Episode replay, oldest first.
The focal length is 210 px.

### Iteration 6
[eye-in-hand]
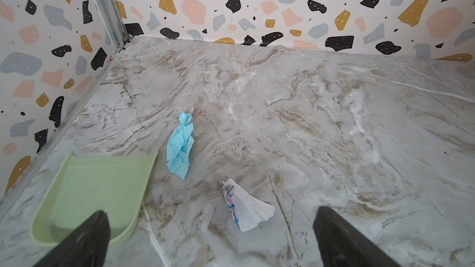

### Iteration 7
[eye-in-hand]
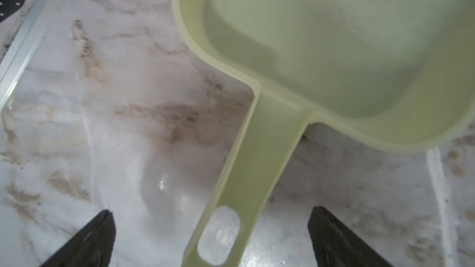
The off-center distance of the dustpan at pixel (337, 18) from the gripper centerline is 0.061 m right.
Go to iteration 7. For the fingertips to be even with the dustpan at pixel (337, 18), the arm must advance 0.043 m.
